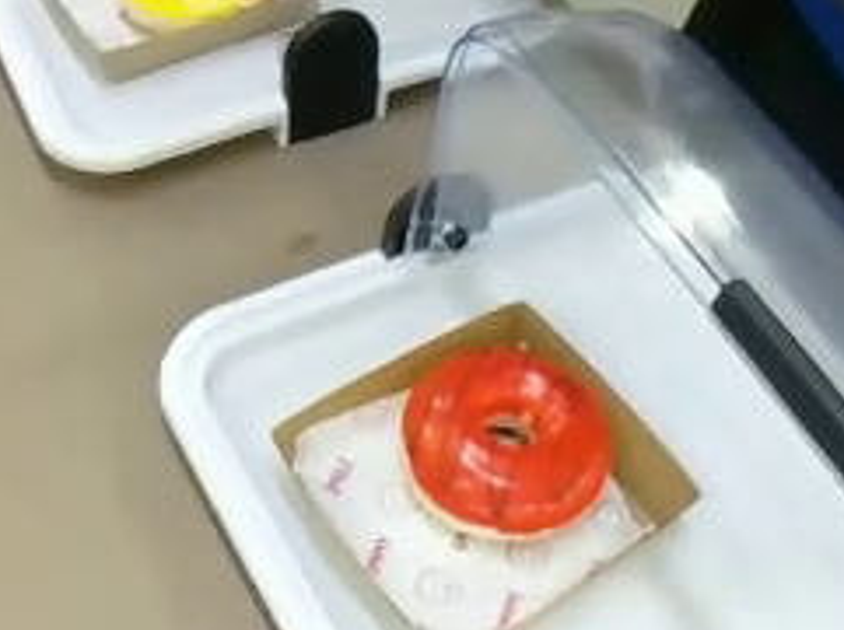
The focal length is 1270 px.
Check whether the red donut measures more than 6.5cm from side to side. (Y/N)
Y
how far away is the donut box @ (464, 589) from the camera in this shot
approximately 52.9cm
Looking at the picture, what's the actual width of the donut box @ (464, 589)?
approximately 13.4cm
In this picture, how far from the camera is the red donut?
approximately 53.6cm
